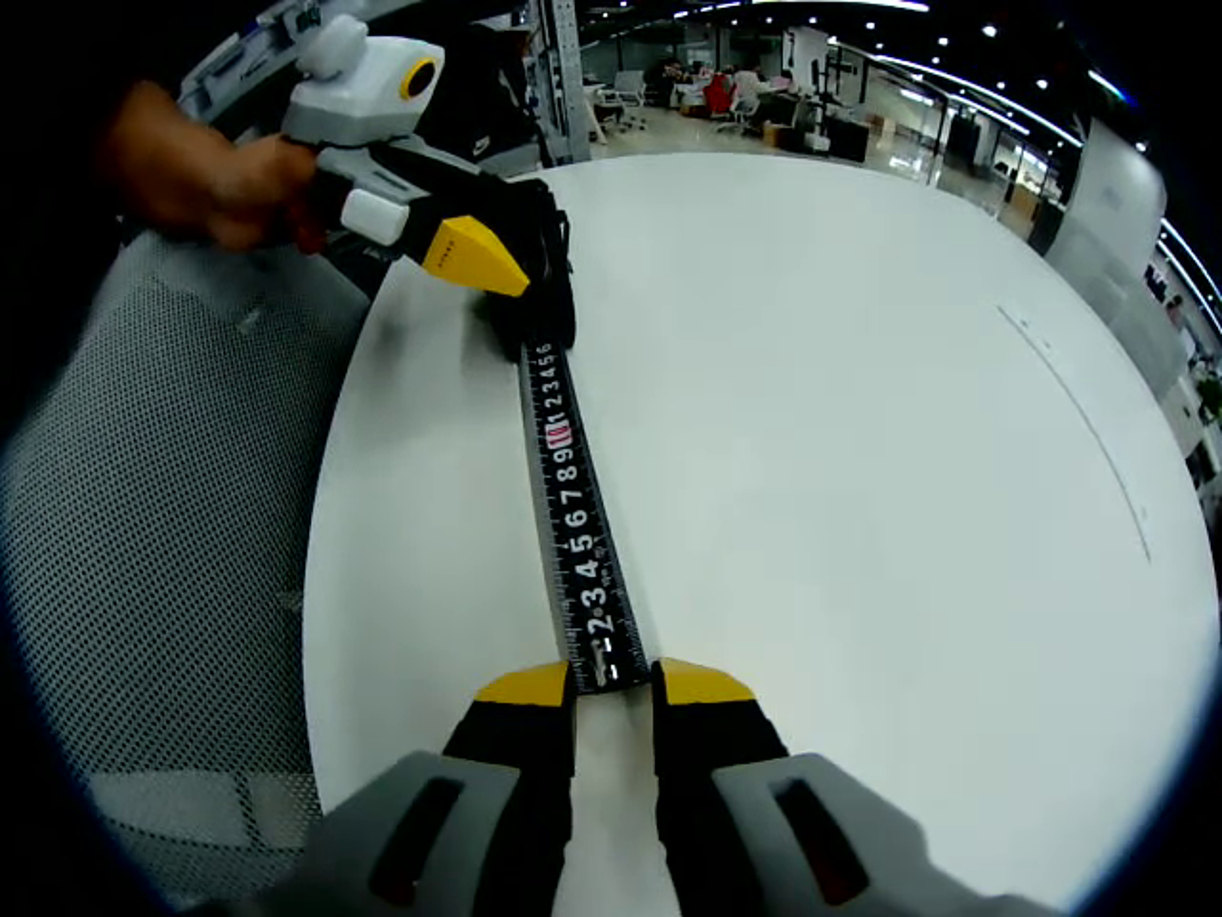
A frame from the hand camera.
The real-world width of the tape measure near 592,606 is close to 24 mm.
Judging by eye, the tape measure near 592,606 is 125 mm from the camera.
